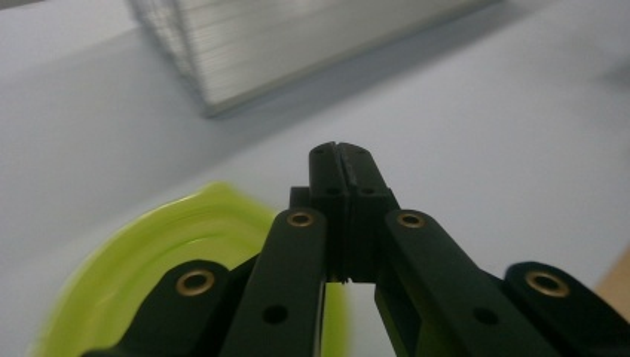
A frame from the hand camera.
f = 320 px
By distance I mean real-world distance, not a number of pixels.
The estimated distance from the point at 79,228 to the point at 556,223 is 31.3 centimetres.
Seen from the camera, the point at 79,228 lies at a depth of 19.7 centimetres.
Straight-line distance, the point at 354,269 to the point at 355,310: 10.4 centimetres.
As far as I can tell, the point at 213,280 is 6.2 centimetres from the camera.
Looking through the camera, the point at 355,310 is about 17.9 centimetres away.
